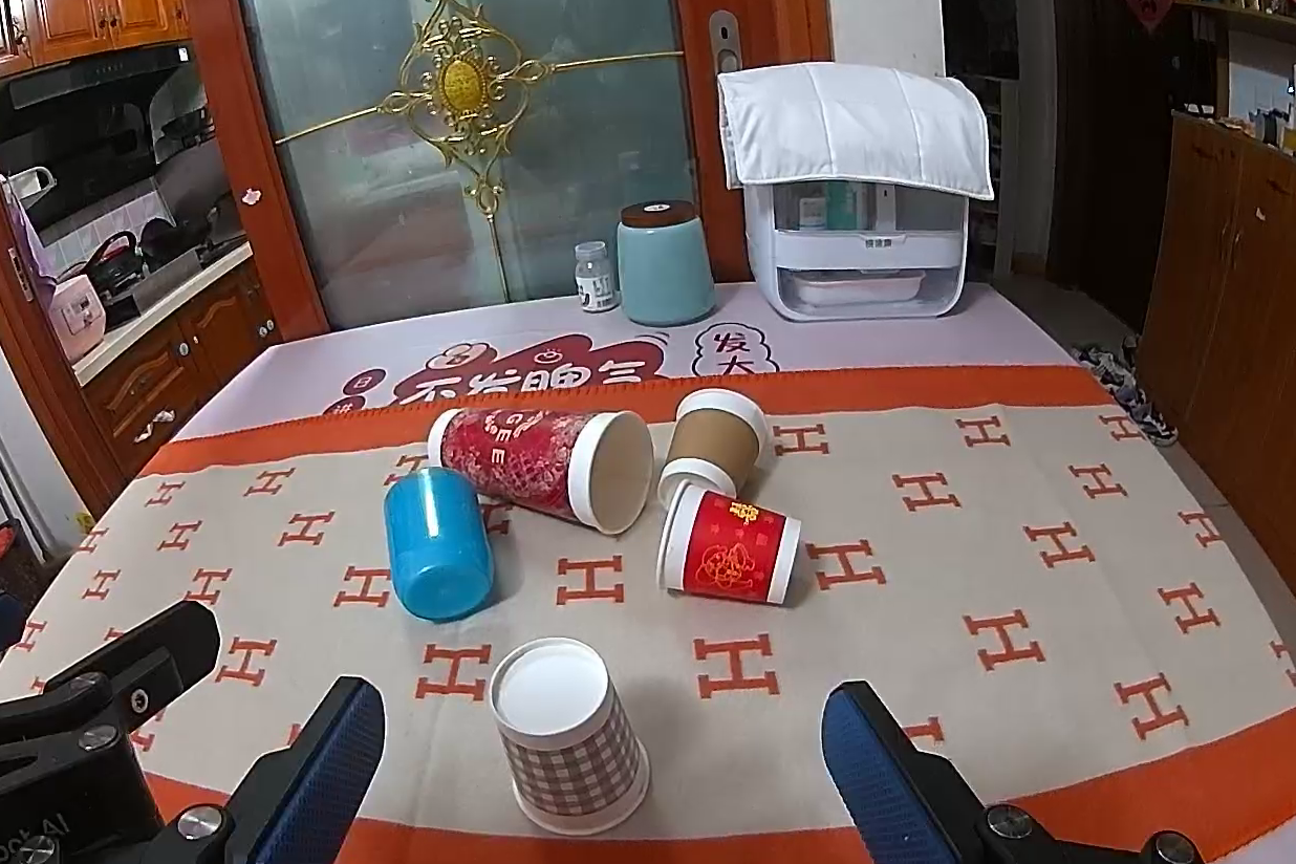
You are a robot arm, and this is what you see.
(1) Which lies at the greater depth: the tall red patterned cup @ <543, 466> or the checked paper cup @ <569, 749>?
Solution: the tall red patterned cup
(2) Edge to edge, how wide is the blue plastic cup @ <435, 546>?
Solution: 6.8 centimeters
(3) Of the brown cup @ <710, 445> and the white appliance, which lies nearer to the camera?
Solution: the brown cup
(4) Can you see whether the teal canister or the blue plastic cup @ <435, 546> is farther from the camera?
Solution: the teal canister
(5) The short red cup @ <729, 552> and the brown cup @ <710, 445>: distance?
Solution: 10.5 centimeters
(6) How distant is the tall red patterned cup @ <543, 466> from the checked paper cup @ <569, 749>?
Solution: 22.6 centimeters
